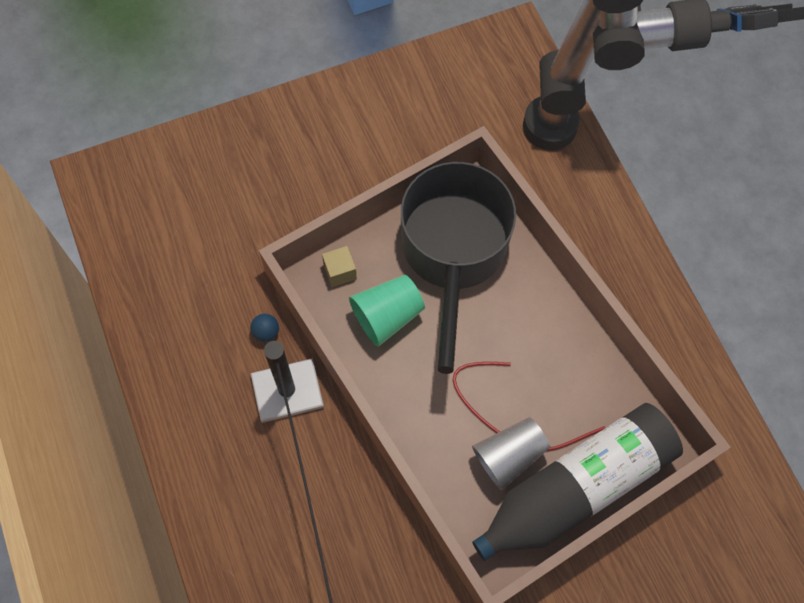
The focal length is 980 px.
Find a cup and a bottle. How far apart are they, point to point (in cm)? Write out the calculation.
Cup: at (511, 451), depth ≈ 133.7 cm
Bottle: at (582, 482), depth ≈ 130.7 cm
Gap across the image ≈ 9.8 cm
Depth gap = 133.7 - 130.7 = 3.0 cm
Distance = √(gap across the image² + depth gap²) = √(9.8² + 3.0²) = 10.2 cm
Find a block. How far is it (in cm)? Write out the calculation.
Position in the image: (339, 266)
Edges: (334, 250), (344, 282)
Size in pixels = √((344 - 334)² + (282 - 250)²) = 34 px
Real size ≈ 5.1 cm
Depth = focal length · real size / size in pixels = 980 · 5.1 / 34 = 147.0 cm
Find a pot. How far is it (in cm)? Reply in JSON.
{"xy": [455, 231], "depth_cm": 153.4}
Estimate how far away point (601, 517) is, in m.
1.38
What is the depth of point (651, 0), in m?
2.81
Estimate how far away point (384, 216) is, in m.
1.55
